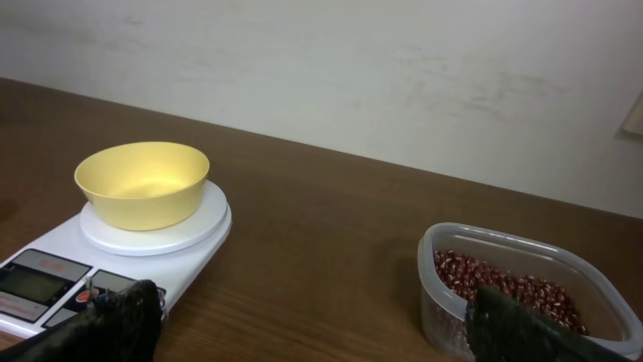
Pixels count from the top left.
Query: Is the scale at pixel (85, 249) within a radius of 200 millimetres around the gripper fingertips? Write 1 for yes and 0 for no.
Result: 0
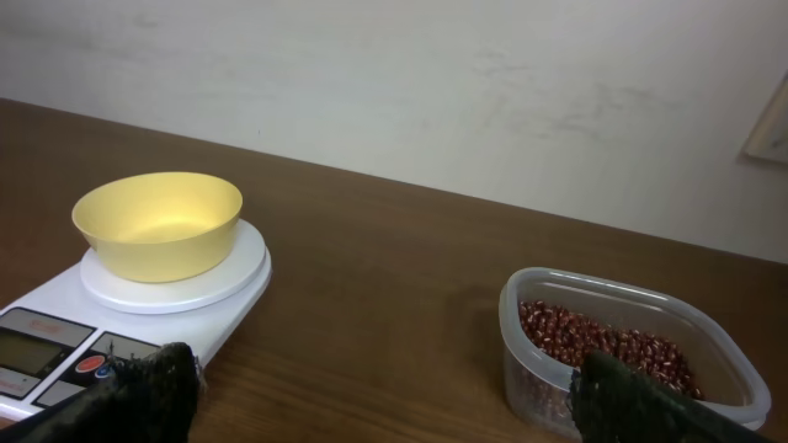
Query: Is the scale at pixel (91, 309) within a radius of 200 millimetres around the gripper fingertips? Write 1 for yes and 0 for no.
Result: 0
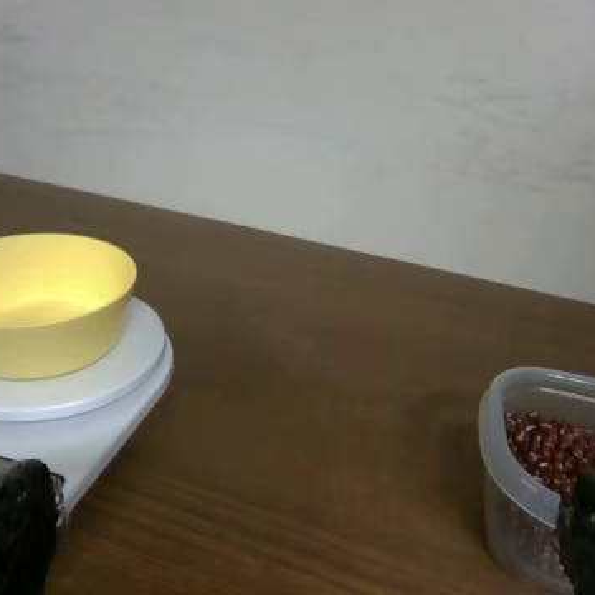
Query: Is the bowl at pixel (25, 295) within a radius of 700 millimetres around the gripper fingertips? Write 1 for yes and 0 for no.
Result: 1
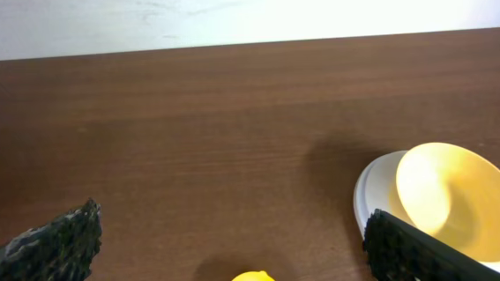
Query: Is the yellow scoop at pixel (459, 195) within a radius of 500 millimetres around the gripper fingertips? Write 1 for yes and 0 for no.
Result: 1
